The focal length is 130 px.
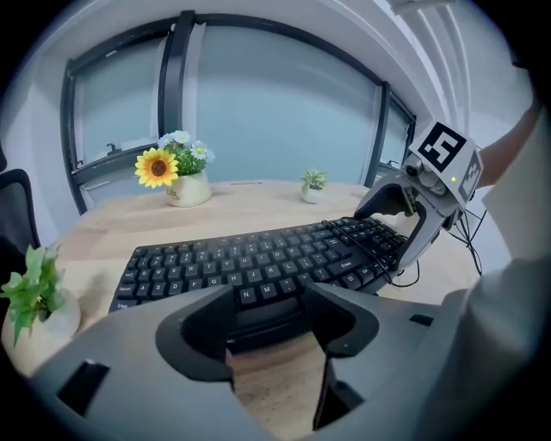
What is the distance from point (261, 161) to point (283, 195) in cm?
54.9

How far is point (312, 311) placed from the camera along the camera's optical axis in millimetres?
78

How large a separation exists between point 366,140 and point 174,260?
5.100ft

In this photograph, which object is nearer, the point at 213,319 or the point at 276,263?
the point at 213,319

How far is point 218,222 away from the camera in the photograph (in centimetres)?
24.3

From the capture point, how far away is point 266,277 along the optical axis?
0.118m

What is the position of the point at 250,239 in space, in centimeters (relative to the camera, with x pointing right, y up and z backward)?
(-3.1, -2.4, -16.6)

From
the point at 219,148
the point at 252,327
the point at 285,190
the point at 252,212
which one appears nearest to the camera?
the point at 252,327

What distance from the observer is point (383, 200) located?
0.183 m

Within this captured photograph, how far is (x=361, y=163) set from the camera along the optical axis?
3.590ft

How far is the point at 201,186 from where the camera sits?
294mm

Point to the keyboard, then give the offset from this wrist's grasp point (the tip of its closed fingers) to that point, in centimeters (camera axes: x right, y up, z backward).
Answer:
[257,259], offset (-2.5, 1.1, -2.6)

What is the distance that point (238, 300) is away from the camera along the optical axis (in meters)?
0.107

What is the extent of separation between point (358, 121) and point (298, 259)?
1372 mm

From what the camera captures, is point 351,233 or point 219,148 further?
point 219,148

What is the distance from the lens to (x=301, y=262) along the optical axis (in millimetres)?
136

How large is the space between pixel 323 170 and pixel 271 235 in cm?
103.3

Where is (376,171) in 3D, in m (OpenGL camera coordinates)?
(1.069, 0.510, -1.087)
